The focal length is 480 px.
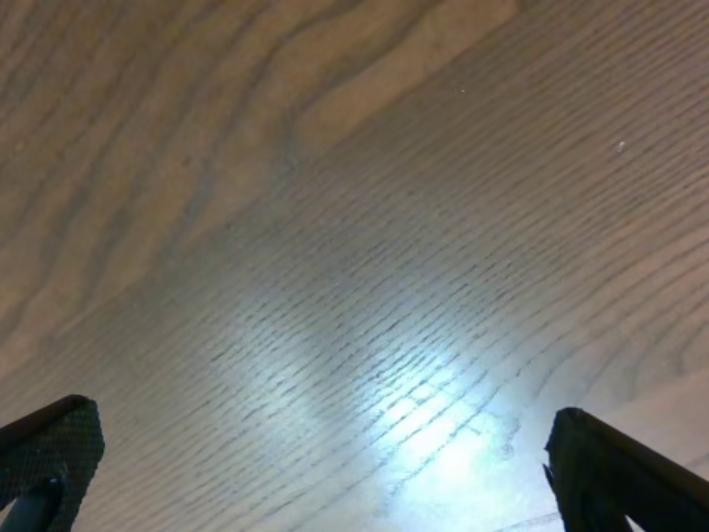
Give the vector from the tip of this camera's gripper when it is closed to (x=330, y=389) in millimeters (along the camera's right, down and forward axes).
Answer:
(-5, 26, 140)

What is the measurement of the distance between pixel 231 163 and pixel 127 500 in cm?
19.9

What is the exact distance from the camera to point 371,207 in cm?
20.5

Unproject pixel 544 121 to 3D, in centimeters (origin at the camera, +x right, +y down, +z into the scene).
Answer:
(7.4, -5.7, 19.4)

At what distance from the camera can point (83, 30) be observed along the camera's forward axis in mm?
180

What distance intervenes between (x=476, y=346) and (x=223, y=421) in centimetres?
13.1

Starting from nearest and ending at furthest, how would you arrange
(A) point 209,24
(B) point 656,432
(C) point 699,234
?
(A) point 209,24, (C) point 699,234, (B) point 656,432

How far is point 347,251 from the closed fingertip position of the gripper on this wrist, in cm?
12.4

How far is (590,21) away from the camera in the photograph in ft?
0.597

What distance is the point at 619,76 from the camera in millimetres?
188

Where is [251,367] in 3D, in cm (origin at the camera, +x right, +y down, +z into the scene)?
(-5.0, 4.9, 23.0)

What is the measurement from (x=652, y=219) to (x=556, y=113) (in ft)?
0.204

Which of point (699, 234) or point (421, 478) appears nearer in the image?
point (699, 234)

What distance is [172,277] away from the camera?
0.215 m

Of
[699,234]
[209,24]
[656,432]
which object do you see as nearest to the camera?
[209,24]

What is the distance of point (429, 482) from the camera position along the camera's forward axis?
0.830 feet

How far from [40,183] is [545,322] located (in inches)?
9.20

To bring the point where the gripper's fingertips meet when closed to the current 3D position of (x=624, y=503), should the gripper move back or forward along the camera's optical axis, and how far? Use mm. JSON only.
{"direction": "back", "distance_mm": 17}

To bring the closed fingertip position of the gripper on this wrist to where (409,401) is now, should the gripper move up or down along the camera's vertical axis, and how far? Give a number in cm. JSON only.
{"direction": "down", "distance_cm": 3.2}

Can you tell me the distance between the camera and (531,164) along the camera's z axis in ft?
0.653

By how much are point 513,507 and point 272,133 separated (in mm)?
226

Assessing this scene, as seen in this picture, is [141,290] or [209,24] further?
[141,290]

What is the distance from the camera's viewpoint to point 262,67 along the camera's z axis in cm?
18.6

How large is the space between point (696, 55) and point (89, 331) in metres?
0.281

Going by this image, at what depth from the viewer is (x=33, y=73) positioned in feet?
0.607

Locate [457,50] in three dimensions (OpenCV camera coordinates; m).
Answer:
(0.039, -0.082, 0.185)
